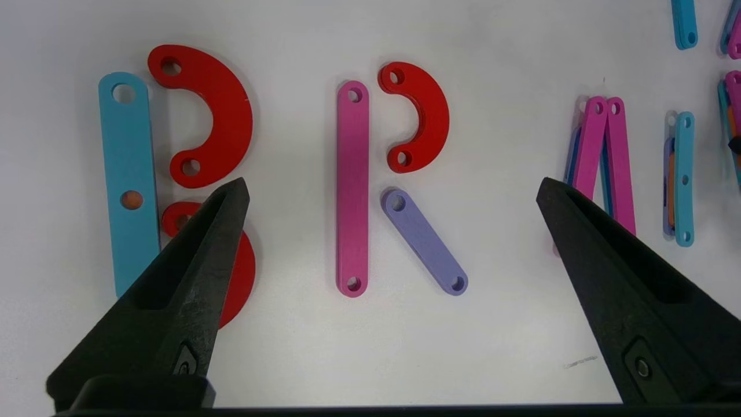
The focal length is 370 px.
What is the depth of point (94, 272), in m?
0.185
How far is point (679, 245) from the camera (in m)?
0.329
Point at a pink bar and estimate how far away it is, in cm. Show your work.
Position in the image: (354, 99)
Edge pixels: (351, 296), (353, 80)
Size in the image = √((353 − 351)² + (296 − 80)²) = 216 px
Actual size ≈ 13.0 cm
Depth = focal length × actual size ÷ size in the image = 370 × 13.0 ÷ 216 = 22.3 cm
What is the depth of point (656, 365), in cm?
7.3
